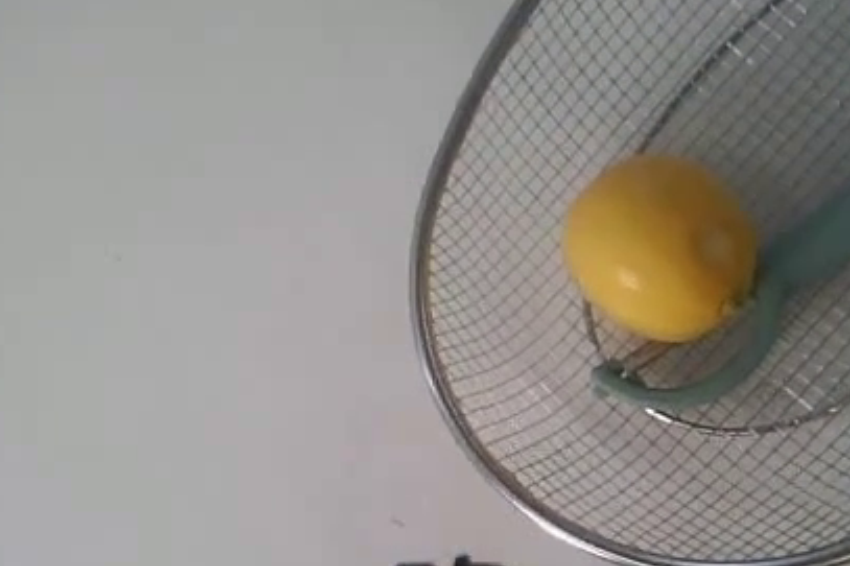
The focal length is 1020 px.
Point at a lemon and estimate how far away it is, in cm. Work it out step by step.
Location: (658, 234)
Edge pixels: (595, 182), (728, 315)
Apparent span = sqrt((728 - 595)^2 + (315 - 182)^2) = 188 px
True span ≈ 5.9 cm
Depth = focal length * true span / apparent span = 1020 * 5.9 / 188 = 32.0 cm
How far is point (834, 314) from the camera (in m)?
0.354
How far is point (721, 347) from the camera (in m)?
0.361
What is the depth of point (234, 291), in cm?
42.8
